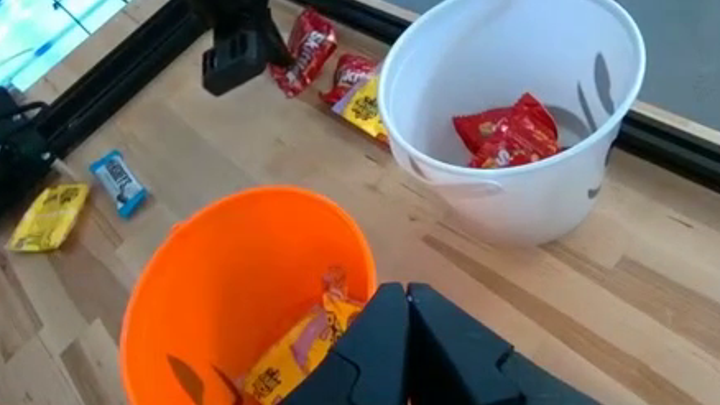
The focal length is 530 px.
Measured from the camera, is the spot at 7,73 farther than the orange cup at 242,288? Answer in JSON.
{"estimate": true}
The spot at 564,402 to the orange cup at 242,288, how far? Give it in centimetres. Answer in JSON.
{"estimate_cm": 31.4}
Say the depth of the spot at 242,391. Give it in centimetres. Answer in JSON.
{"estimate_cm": 35.4}
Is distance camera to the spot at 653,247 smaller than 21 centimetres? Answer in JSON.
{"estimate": false}
